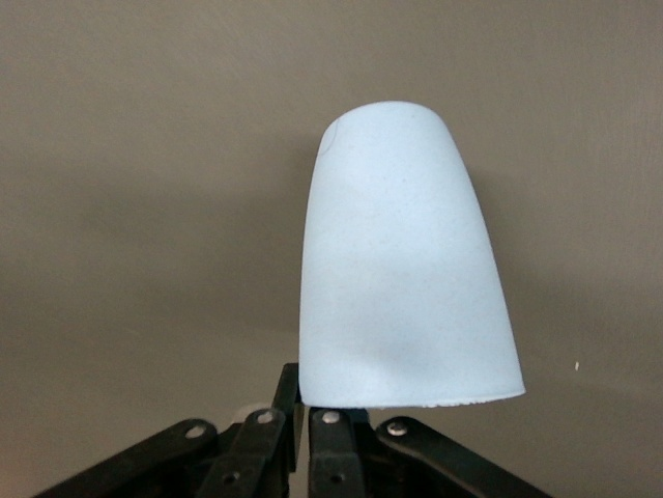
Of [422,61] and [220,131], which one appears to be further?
[220,131]

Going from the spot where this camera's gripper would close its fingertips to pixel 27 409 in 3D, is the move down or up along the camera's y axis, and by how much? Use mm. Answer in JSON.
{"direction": "down", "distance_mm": 61}

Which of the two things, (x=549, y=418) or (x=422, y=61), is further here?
(x=549, y=418)

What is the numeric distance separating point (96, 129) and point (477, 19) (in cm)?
23.2

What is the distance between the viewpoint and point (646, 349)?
0.718 ft

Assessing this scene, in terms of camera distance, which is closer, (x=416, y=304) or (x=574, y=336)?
(x=416, y=304)

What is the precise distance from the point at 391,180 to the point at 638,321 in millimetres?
186

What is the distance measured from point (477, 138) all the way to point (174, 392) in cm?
25.9

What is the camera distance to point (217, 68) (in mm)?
230

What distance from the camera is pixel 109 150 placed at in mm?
255

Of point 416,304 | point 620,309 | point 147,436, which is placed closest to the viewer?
point 416,304

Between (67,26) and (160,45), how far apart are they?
62 mm

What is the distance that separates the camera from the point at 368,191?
4.81 inches

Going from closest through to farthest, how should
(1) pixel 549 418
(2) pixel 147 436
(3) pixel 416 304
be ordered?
(3) pixel 416 304 → (1) pixel 549 418 → (2) pixel 147 436

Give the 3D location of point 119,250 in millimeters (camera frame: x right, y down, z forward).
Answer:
(-145, -2, 269)

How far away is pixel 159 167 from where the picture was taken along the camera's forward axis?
0.822 feet

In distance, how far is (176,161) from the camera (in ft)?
0.811

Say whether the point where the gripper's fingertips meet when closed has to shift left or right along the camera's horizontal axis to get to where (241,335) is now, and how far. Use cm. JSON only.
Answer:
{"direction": "left", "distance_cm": 5.1}

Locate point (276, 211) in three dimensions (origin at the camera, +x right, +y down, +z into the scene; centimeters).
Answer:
(-3.5, -2.5, 24.2)

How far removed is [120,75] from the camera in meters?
0.242

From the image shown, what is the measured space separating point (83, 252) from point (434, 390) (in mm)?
268

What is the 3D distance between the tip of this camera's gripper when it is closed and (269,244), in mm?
111

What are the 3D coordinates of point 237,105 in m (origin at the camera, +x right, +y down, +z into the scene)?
(-0.056, -0.086, 0.233)

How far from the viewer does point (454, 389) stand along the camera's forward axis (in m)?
0.097

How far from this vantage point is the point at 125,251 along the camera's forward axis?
0.268 meters

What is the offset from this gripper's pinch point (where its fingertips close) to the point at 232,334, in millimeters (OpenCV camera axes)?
(-57, -9, 101)
